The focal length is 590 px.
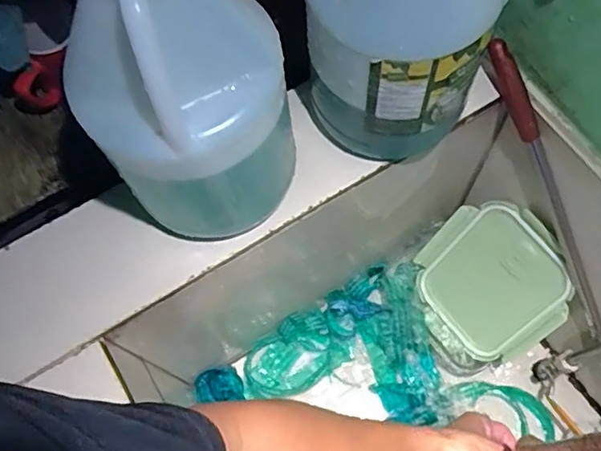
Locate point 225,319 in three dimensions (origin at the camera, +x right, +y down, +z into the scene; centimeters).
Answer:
(-11.1, 14.0, 87.8)

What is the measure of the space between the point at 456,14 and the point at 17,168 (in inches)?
19.85

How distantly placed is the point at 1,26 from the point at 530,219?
0.593 meters

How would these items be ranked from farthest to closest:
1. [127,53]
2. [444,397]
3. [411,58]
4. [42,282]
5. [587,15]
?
[444,397]
[42,282]
[587,15]
[411,58]
[127,53]

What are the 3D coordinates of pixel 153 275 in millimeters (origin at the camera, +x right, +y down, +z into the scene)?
(-132, 45, 534)

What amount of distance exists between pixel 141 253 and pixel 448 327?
46.8cm

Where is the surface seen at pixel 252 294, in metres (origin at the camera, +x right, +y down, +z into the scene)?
(-0.072, 0.102, 0.879)

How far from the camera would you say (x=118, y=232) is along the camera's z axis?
553 mm

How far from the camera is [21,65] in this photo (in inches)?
23.80

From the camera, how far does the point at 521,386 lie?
84.0 cm

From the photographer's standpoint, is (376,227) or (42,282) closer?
(42,282)

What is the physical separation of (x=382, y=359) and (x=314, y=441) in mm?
458

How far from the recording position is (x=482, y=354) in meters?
0.791

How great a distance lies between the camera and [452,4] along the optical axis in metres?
0.389

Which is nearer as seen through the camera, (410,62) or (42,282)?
(410,62)

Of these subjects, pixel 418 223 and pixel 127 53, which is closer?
pixel 127 53

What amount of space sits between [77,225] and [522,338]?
536 mm

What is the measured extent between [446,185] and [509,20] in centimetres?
26.4

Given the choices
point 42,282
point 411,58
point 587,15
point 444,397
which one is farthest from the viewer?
point 444,397

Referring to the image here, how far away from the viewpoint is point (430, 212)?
835 mm

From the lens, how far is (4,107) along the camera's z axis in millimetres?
685

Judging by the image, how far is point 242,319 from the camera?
88.1 cm

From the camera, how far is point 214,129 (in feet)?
1.274
